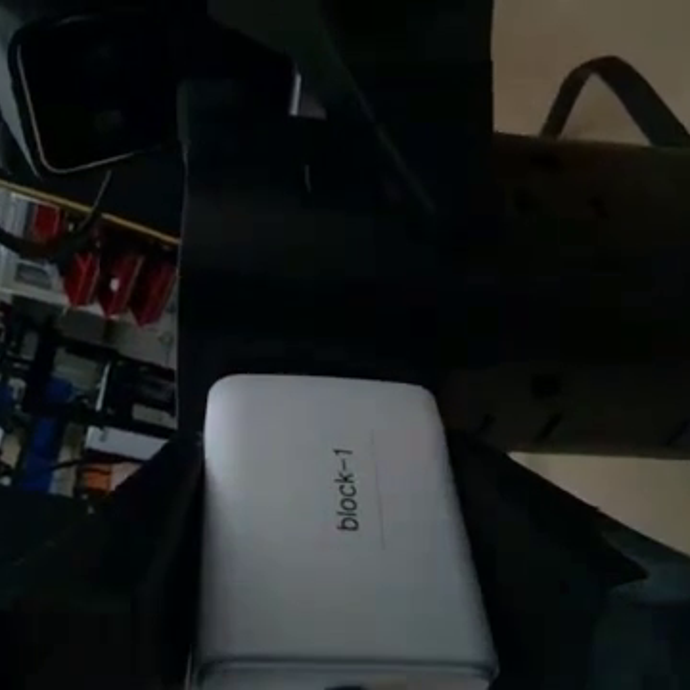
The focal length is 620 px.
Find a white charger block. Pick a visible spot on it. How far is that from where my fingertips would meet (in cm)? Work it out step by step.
Where the fingertips would meet: pixel (315, 460), depth ≈ 11.0 cm
White charger block: pixel (340, 585), depth ≈ 7.6 cm
Forward = object depth − fingertip depth = 7.6 − 11.0 = -3.4 cm
Right of the fingertips ≈ 0.0 cm
Down from the fingertips ≈ 1.0 cm
Straight-line distance = √(forward² + right² + down²) = √((-3.4)² + 0.0² + 1.0²) = 3.5 cm
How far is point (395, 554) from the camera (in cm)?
8.0
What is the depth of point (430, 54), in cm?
10.5
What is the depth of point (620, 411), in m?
0.11
